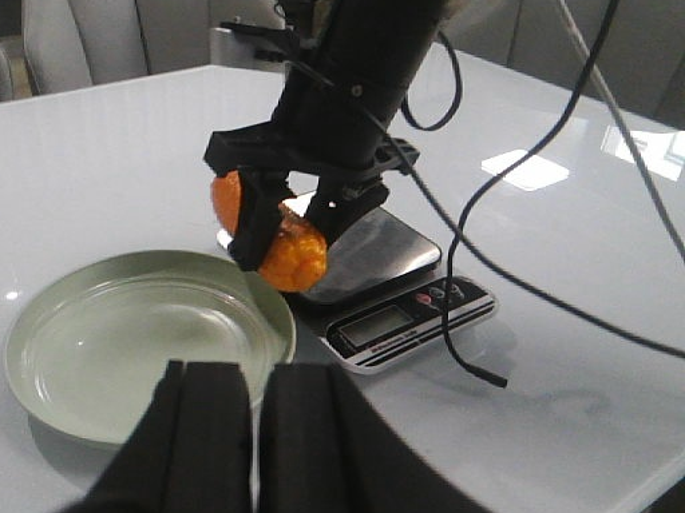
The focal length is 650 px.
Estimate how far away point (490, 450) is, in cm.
41.1
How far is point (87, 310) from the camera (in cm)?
49.5
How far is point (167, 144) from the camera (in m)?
0.77
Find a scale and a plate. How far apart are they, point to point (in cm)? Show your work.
Scale: pixel (373, 310), depth ≈ 48.4 cm
Plate: pixel (91, 345), depth ≈ 46.7 cm
Gap in the image plane ≈ 20.5 cm
Depth gap = 48.4 - 46.7 = 1.7 cm
Distance = √(gap in the image plane² + depth gap²) = √(20.5² + 1.7²) = 20.6 cm
